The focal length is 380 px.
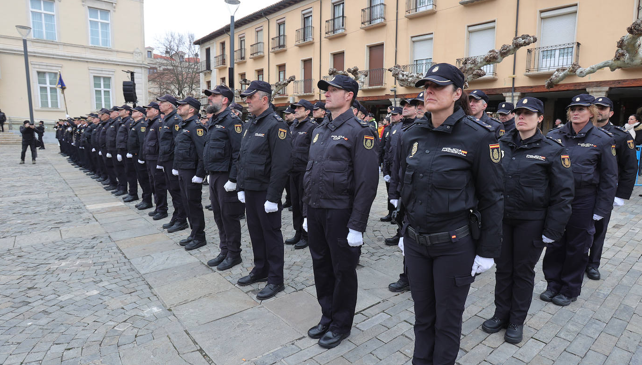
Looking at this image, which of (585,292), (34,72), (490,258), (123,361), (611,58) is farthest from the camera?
(34,72)

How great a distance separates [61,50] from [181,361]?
34.9 m

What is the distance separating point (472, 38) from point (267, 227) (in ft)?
56.8

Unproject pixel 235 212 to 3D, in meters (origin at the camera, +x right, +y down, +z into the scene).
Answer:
(-1.07, 0.37, 4.75)

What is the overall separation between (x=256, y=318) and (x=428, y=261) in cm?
188

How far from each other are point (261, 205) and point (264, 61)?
2708cm

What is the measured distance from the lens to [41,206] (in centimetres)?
873

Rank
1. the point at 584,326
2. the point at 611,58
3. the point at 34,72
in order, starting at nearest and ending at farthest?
the point at 584,326
the point at 611,58
the point at 34,72

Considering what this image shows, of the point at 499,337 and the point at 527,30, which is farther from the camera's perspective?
the point at 527,30

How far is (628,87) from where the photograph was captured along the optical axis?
1416 centimetres

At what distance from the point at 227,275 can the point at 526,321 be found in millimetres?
3231

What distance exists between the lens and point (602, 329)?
3.42 meters

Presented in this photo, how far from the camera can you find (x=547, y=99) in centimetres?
1776

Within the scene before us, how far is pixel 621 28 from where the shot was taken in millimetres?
13967

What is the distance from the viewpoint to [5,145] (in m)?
25.5

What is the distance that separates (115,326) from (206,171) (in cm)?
232

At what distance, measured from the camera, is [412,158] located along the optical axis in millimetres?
2445

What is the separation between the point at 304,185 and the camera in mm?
3260

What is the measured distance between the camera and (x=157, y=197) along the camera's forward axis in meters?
7.51

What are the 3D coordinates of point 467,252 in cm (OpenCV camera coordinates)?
(90, 43, 236)

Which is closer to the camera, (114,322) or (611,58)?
(114,322)

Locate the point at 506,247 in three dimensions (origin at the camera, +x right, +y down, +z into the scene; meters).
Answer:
(1.57, 0.55, 3.24)
